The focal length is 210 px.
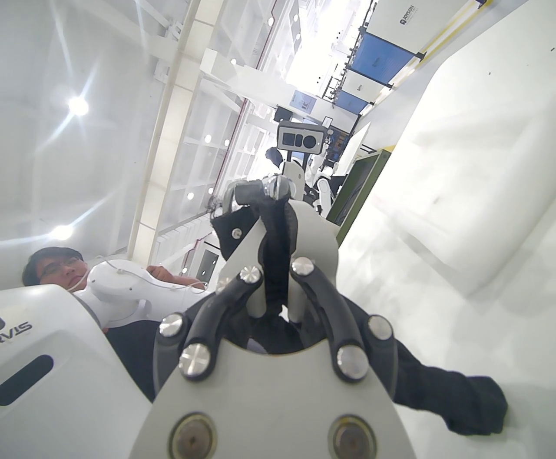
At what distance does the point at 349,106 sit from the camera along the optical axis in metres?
4.978

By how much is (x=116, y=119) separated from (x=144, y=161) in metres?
1.013

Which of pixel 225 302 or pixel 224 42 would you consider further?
pixel 224 42

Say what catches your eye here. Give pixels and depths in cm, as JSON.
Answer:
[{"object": "lock", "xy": [278, 186], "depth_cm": 12.3}]

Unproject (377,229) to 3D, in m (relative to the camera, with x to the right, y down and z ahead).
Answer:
(0.213, 0.018, 0.438)

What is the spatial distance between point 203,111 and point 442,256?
5.770m

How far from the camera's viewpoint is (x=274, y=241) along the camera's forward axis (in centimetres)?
11.9

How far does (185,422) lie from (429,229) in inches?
10.38

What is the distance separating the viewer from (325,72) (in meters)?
5.562

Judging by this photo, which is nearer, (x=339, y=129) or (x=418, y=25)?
(x=418, y=25)

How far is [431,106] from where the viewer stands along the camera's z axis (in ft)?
1.407

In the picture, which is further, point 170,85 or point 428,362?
point 170,85

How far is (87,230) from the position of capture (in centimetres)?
380.1

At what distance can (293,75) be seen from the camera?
579.9 cm

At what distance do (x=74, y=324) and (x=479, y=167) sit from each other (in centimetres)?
58.0

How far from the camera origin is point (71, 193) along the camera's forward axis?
10.740 ft

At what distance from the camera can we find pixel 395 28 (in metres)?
2.560

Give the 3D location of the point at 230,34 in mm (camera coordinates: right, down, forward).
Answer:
(-1007, -4084, 4349)
